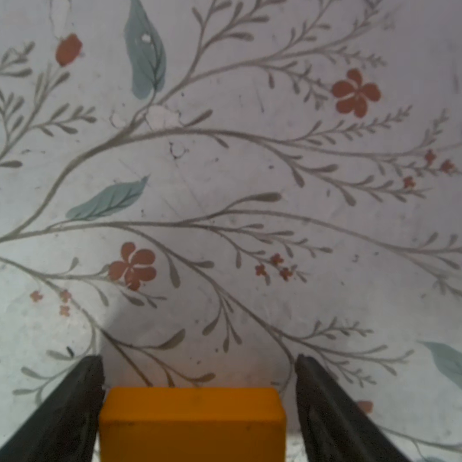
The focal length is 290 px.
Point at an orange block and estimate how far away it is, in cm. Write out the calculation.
Location: (207, 430)
Edge pixels: (99, 431), (285, 431)
Size in pixels = 285 - 99 = 186 px
Real size ≈ 5.5 cm
Depth = focal length * real size / size in pixels = 290 * 5.5 / 186 = 8.6 cm
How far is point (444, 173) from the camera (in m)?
0.094
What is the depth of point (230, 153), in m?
0.093
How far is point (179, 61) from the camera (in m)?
0.090
